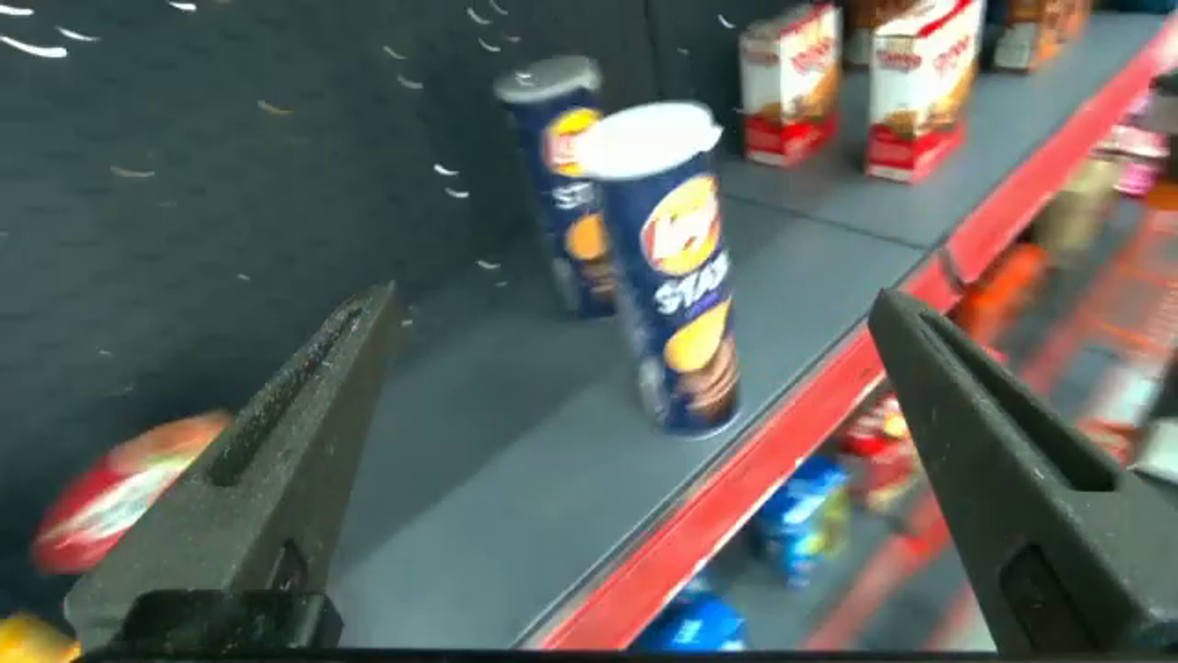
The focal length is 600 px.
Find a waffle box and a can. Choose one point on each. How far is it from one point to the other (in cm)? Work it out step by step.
Waffle box: at (792, 43), depth ≈ 57.2 cm
Can: at (645, 150), depth ≈ 30.7 cm
Difference across the image ≈ 25.1 cm
Depth difference = 57.2 − 30.7 = 26.5 cm
Straight-line distance = √(difference across the image² + depth difference²) = √(25.1² + 26.5²) = 36.5 cm
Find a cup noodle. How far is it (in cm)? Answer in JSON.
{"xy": [926, 43], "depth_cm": 49.5}
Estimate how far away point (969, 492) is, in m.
0.092
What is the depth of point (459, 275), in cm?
53.0
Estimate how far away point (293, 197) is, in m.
0.417
